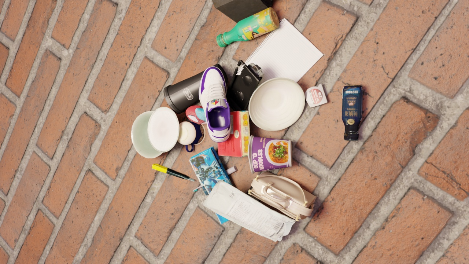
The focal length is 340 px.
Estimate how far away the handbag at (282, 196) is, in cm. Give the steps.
Opposite edges: (253, 178), (312, 211)
Real size parallel to the image plane ≈ 19.7 cm
Apparent size = √((312 - 253)² + (211 - 178)²) = 68 px
Distance = focal length × real size / apparent size = 340 × 19.7 / 68 = 98.5 cm
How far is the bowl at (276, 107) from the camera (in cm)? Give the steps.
Opposite edges: (248, 104), (305, 104)
Real size parallel to the image plane ≈ 17.4 cm
Apparent size = 305 - 248 = 57 px
Distance = focal length × real size / apparent size = 340 × 17.4 / 57 = 103.8 cm
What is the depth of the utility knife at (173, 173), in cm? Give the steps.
Opposite edges: (152, 165), (194, 179)
Real size parallel to the image plane ≈ 16.6 cm
Apparent size = √((194 - 152)² + (179 - 165)²) = 44 px
Distance = focal length × real size / apparent size = 340 × 16.6 / 44 = 128.3 cm
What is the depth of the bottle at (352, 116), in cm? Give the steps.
Opposite edges: (352, 85), (351, 140)
Real size parallel to the image plane ≈ 15.9 cm
Apparent size = √((352 - 351)² + (140 - 85)²) = 55 px
Distance = focal length × real size / apparent size = 340 × 15.9 / 55 = 98.3 cm
